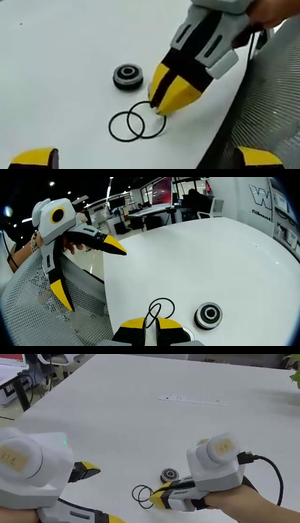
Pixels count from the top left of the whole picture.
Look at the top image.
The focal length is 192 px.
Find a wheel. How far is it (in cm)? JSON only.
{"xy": [128, 76], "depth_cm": 26.5}
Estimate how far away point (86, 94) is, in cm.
26.2
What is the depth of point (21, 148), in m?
0.18
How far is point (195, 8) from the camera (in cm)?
22.2
